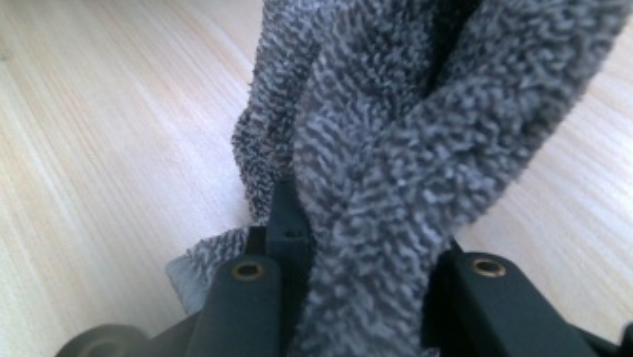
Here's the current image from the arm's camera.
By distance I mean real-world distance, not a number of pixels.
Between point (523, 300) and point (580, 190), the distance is 11.9 cm.
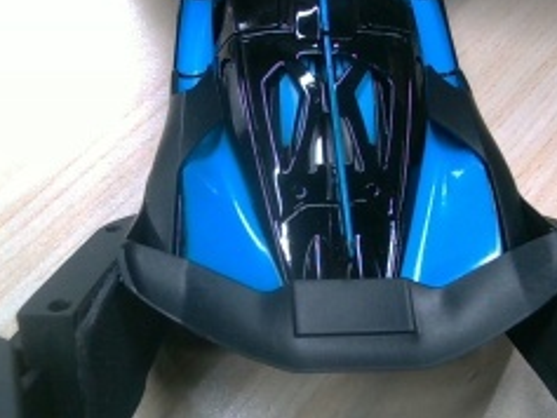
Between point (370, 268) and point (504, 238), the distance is 2.2 cm.
